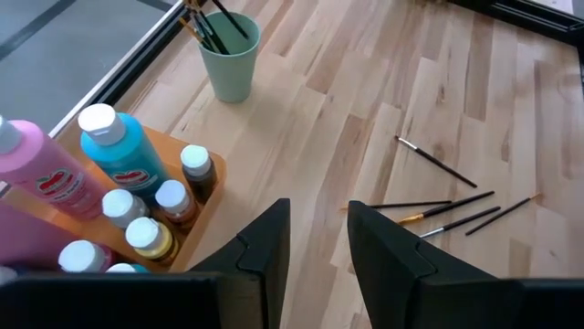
Seen from the camera, of the spot at (107,168) and the tray at pixel (196,215) the further one is the tray at pixel (196,215).
Between the spot at (445,53) and the spot at (212,129), the greater distance from the camera belongs to the spot at (445,53).
The distance separating the tray at pixel (196,215) and the spot at (50,85) is roughly 158 centimetres.
The range from the camera to the spot at (497,143) is 48 centimetres.
Taking depth into account, the spot at (497,143) and the spot at (445,53) are 20 centimetres apart.
